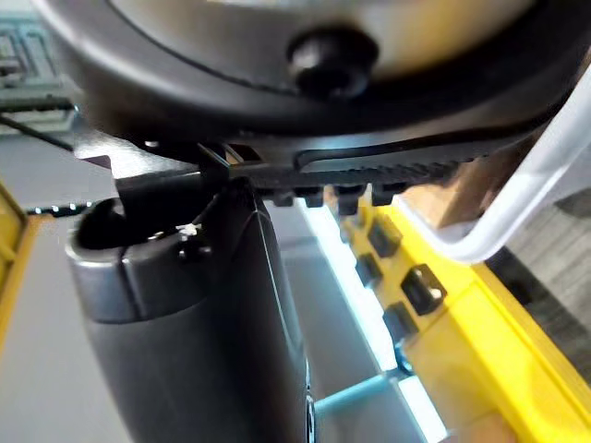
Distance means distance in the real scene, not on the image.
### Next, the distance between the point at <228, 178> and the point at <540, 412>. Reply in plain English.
The distance is about 32.5 in.

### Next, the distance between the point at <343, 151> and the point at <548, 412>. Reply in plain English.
The distance is about 31.7 in.

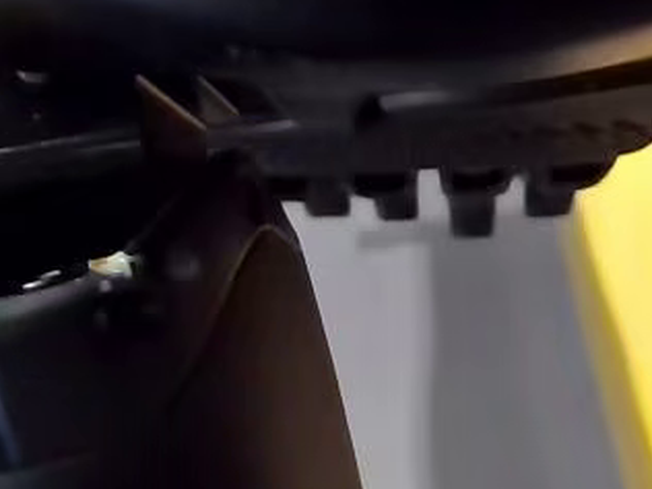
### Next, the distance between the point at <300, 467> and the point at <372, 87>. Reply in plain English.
The distance is about 1.8 in.

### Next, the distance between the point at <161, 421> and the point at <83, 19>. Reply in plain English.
The distance is about 1.6 in.

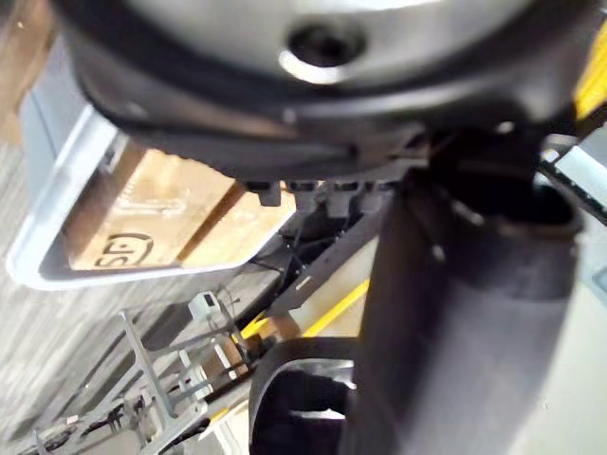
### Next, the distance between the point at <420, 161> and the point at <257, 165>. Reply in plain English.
The distance is about 1.4 in.

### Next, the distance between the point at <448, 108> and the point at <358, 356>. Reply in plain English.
The distance is about 2.4 in.

